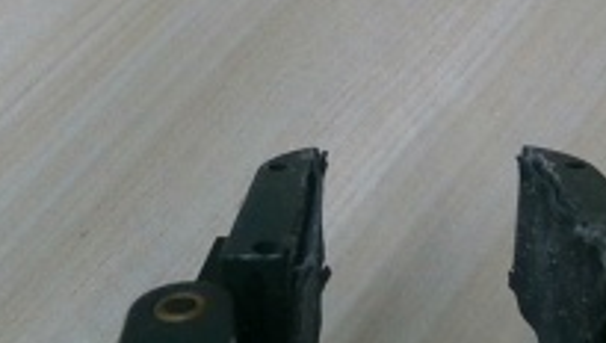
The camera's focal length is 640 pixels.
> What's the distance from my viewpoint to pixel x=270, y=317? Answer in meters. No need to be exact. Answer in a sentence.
Looking through the camera, pixel x=270, y=317 is about 0.08 m away.
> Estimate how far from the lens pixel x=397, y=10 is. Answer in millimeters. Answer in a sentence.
The camera is separated from pixel x=397, y=10 by 167 mm.
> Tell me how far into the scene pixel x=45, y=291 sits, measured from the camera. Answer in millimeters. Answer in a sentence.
Pixel x=45, y=291 is at a depth of 152 mm.
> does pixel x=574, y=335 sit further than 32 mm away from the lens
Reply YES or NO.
YES
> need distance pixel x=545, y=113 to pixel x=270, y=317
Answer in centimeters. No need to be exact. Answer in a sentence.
The segment joining pixel x=545, y=113 and pixel x=270, y=317 has a length of 10 cm.
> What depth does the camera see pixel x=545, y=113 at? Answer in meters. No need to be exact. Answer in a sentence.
The estimated depth of pixel x=545, y=113 from the camera is 0.15 m.
